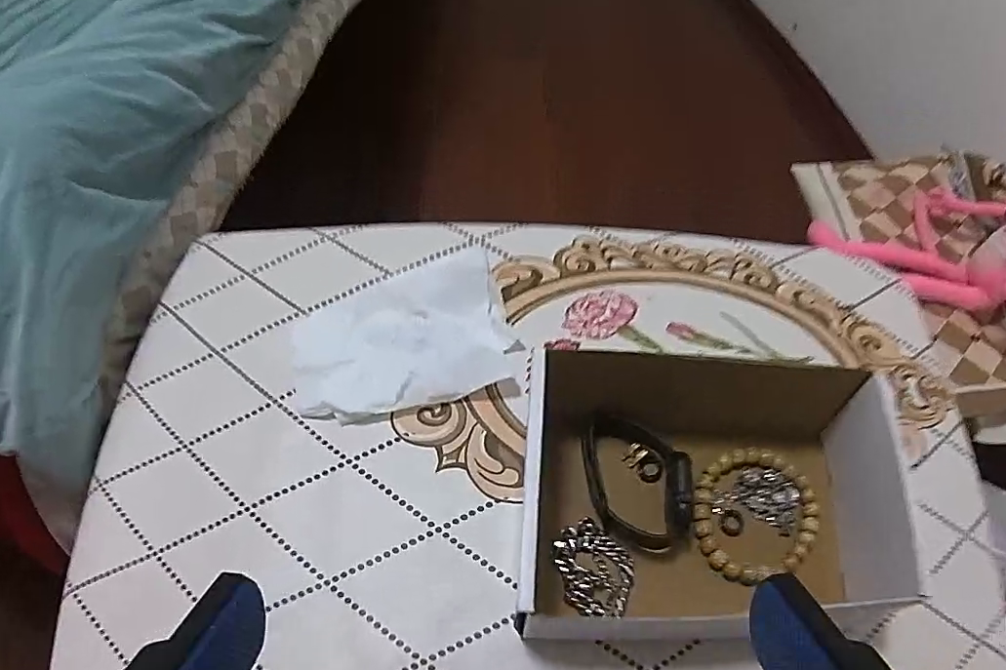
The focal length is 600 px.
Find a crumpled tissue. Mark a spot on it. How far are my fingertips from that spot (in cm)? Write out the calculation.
Where the fingertips would meet: pixel (501, 560), depth ≈ 13.1 cm
Crumpled tissue: pixel (401, 347), depth ≈ 34.6 cm
Forward = object depth - fingertip depth = 34.6 - 13.1 = 21.5 cm
Right of the fingertips ≈ -5.9 cm
Down from the fingertips ≈ -6.8 cm
Distance = √(forward² + right² + down²) = √(21.5² + (-5.9)² + (-6.8)²) = 23.3 cm
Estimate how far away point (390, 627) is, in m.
0.27
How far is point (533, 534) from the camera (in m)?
0.22
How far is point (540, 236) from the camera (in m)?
0.40
